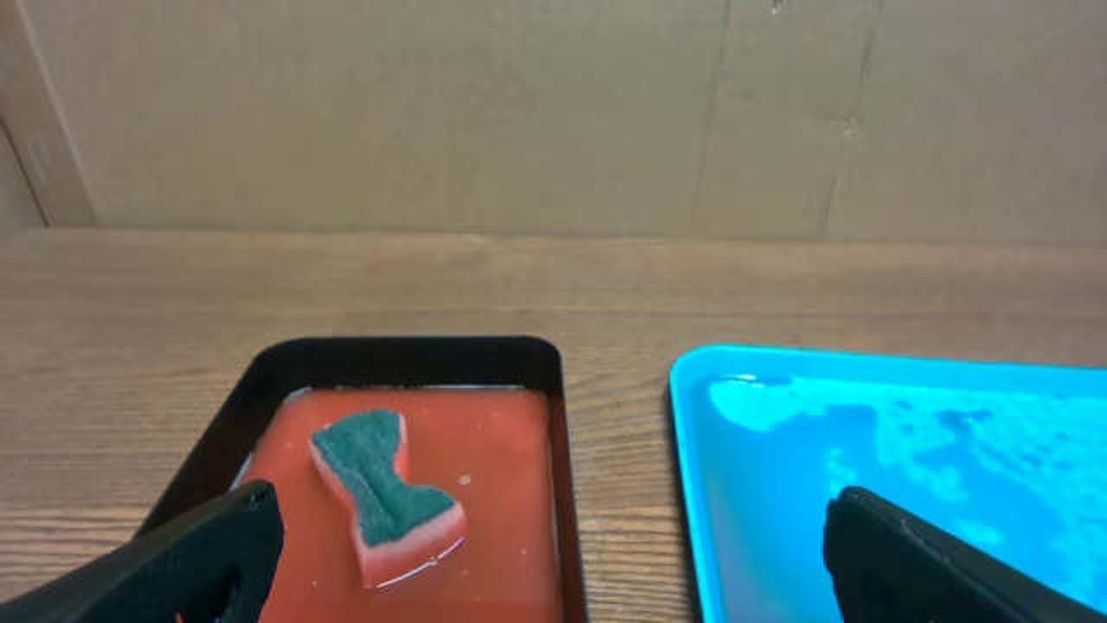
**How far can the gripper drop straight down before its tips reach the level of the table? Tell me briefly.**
The tool tip's height over the table is 16.4 centimetres.

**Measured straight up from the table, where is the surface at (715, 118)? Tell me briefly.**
Measured up from the table, the surface at (715, 118) is at 12.5 centimetres.

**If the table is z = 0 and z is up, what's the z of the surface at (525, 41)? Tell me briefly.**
Measured up from the table, the surface at (525, 41) is at 19.1 centimetres.

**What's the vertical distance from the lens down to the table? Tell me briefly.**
The camera is 24.2 centimetres above the table.

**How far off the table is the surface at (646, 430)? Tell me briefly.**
The surface at (646, 430) is 0.0 centimetres above the table.

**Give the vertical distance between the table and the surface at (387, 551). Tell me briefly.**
Relative to the table, the height of the surface at (387, 551) is 2.2 centimetres.

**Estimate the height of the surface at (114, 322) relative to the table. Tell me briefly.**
Relative to the table, the height of the surface at (114, 322) is 0.0 centimetres.

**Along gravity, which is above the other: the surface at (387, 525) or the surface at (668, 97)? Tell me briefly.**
The one that's higher is the surface at (668, 97).

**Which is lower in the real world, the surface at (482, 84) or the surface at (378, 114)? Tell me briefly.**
Of the surface at (482, 84) and the surface at (378, 114), the surface at (378, 114) is lower.

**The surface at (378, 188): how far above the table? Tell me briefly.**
The surface at (378, 188) is 4.9 centimetres above the table.

